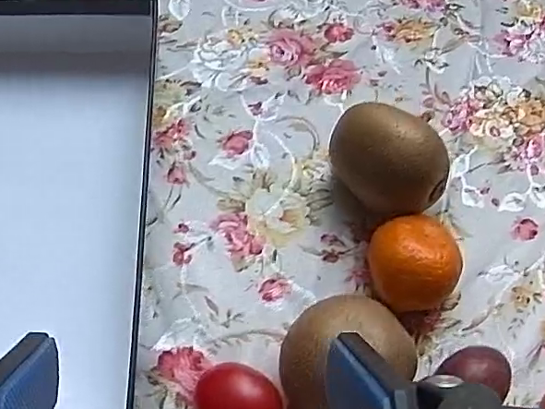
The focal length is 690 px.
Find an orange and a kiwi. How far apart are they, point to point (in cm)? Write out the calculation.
Orange: at (416, 261), depth ≈ 28.2 cm
Kiwi: at (390, 157), depth ≈ 29.6 cm
Gap across the image ≈ 4.5 cm
Depth gap = 29.6 - 28.2 = 1.4 cm
Distance = √(gap across the image² + depth gap²) = √(4.5² + 1.4²) = 4.7 cm
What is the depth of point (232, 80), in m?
0.368
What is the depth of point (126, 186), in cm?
33.4
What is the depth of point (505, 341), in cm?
29.5
